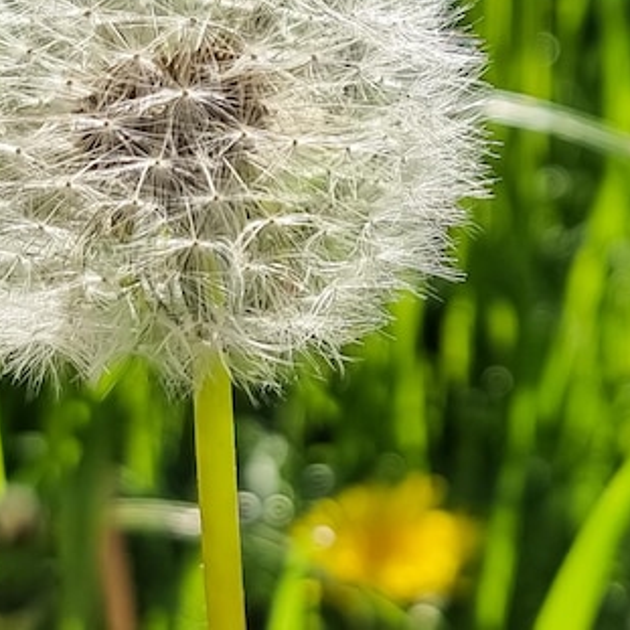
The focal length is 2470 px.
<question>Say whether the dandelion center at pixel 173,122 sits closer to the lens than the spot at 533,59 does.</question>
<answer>Yes.</answer>
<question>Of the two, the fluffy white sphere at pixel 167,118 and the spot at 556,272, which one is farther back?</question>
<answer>The spot at 556,272.</answer>
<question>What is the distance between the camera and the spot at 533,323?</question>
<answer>About 9.9 inches.</answer>
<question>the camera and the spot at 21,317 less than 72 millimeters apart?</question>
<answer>No.</answer>
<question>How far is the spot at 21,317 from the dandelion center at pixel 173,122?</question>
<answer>About 0.7 inches.</answer>
